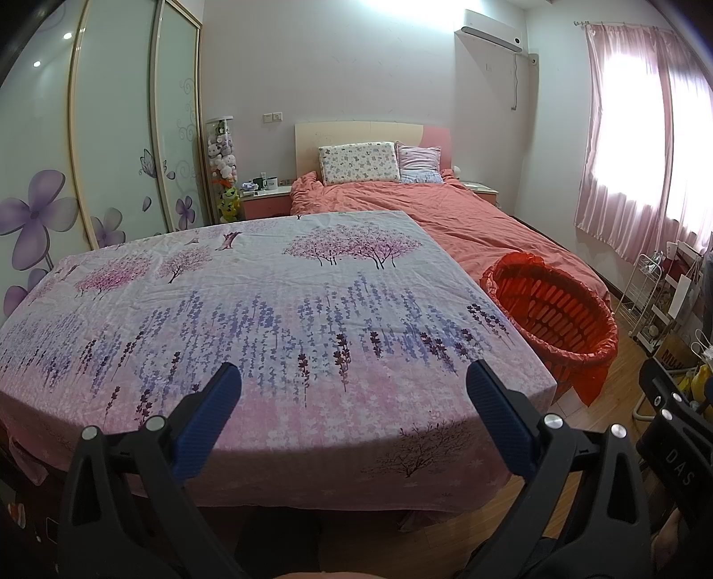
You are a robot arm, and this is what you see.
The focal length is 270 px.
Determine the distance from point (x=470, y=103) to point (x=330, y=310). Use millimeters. 2992 mm.
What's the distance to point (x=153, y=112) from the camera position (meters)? 1.086 m.
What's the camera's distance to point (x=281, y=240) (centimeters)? 54.6 cm.
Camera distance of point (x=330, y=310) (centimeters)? 35.3 cm.
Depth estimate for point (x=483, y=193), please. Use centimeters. 238.2 cm.
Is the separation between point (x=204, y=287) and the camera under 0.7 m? Yep.
